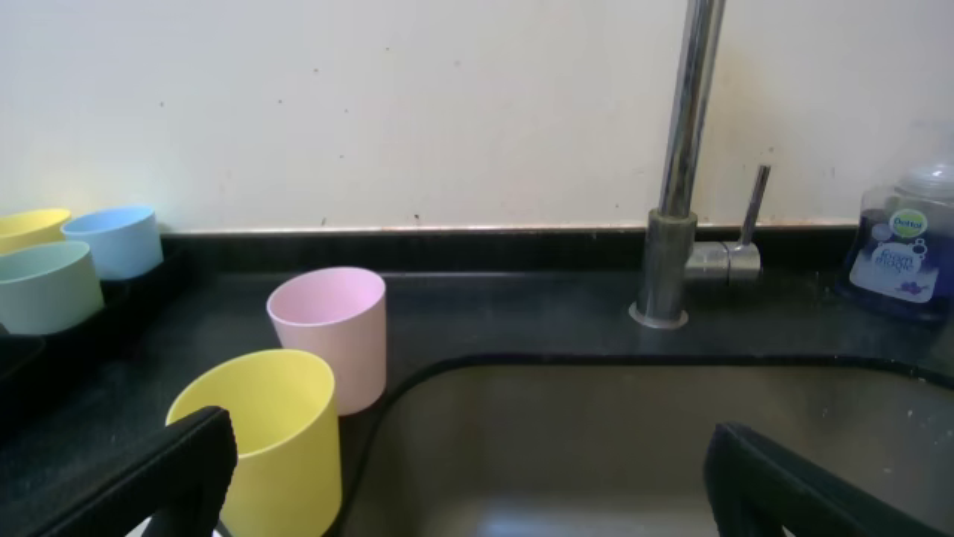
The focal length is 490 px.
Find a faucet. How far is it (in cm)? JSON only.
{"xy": [680, 258], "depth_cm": 38.4}
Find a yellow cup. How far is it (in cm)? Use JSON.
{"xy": [273, 385], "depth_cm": 26.4}
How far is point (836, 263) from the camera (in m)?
0.48
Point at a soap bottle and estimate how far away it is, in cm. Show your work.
Pixel: (896, 278)
Edge pixels: (895, 182), (895, 315)
Size in the image = 315 − 182 = 133 px
Real size ≈ 11.1 cm
Distance from the camera = focal length × real size / size in the image = 490 × 11.1 / 133 = 40.9 cm
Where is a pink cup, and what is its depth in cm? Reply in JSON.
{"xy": [325, 305], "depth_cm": 34.7}
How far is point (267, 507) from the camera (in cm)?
21.7
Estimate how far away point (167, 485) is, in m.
0.08
